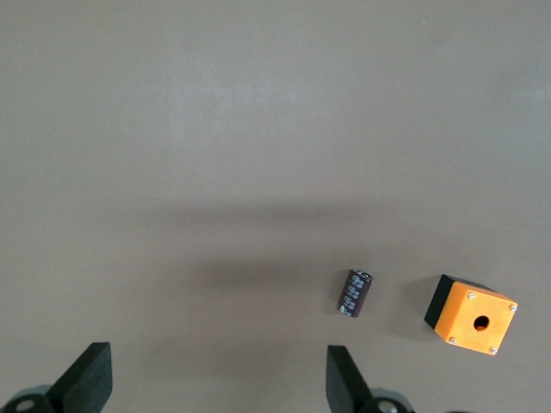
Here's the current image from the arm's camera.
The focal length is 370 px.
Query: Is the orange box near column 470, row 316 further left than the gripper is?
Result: No.
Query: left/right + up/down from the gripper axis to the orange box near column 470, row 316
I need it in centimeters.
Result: 30.4 centimeters right; 10.1 centimeters down.
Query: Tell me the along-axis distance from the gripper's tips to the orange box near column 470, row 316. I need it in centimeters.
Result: 29.9 centimeters.
